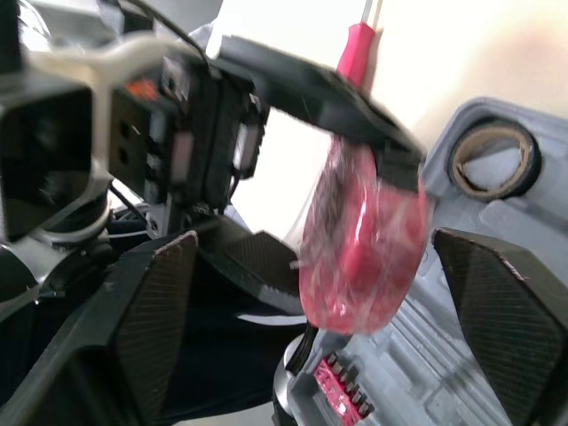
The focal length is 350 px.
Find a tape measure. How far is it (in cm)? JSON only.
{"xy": [359, 240], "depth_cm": 8.4}
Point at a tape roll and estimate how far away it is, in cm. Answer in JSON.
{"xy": [493, 160], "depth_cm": 18.4}
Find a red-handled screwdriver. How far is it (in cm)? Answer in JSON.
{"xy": [359, 45], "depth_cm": 27.3}
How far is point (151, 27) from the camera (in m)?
0.155
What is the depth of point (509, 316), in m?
0.067
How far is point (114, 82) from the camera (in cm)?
12.1
